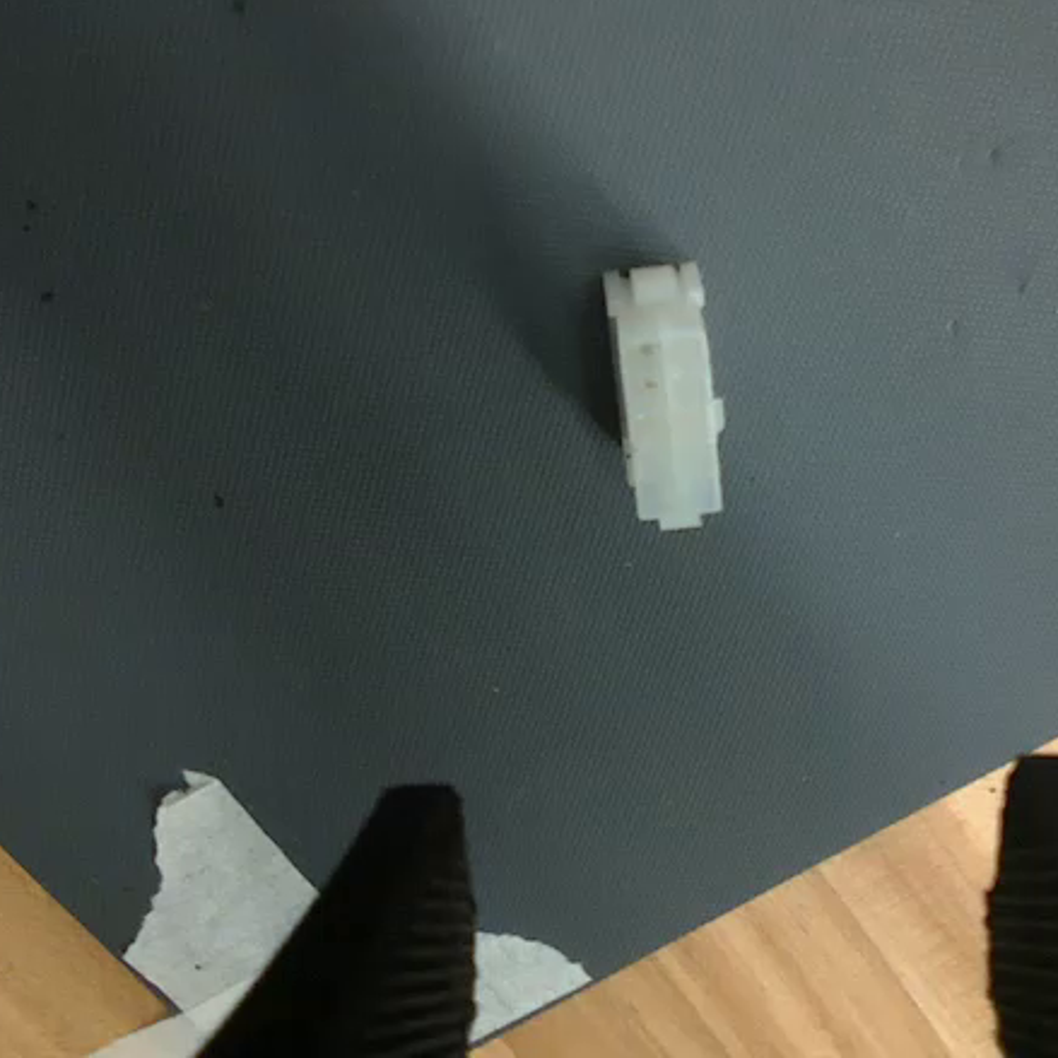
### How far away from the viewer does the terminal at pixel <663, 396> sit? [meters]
About 0.166 meters.

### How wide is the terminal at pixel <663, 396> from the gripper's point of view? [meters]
About 0.012 meters.

